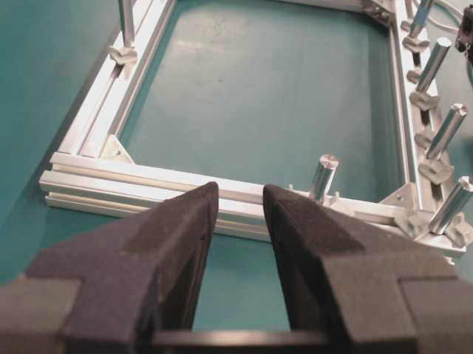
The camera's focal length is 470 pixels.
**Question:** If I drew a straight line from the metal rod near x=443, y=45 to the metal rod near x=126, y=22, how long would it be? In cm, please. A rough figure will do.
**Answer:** 27

